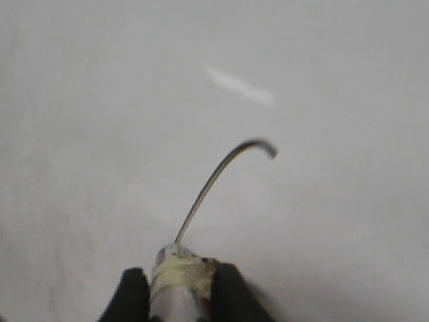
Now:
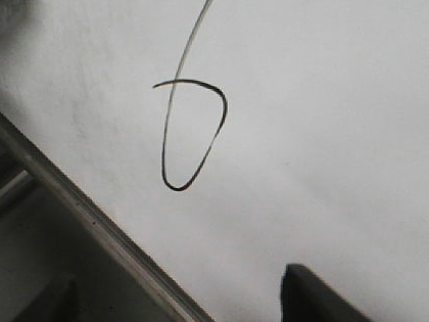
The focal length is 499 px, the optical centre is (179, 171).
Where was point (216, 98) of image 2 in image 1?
hidden
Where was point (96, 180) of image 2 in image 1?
out of view
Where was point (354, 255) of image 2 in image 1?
out of view
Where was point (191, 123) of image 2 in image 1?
out of view
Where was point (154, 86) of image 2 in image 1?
hidden
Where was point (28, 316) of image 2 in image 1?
on the gripper
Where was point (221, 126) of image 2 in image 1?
out of view
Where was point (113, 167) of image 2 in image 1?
out of view
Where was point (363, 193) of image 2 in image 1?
out of view
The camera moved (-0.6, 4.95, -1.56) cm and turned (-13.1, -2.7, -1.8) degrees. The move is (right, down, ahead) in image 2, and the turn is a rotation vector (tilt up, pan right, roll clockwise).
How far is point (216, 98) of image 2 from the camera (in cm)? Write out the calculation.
Match in image 1: hidden, so can't triangulate
Estimated depth ~ 24.0 cm
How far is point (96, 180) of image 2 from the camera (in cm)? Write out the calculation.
Match in image 1: out of view, so can't triangulate
Estimated depth ~ 31.6 cm
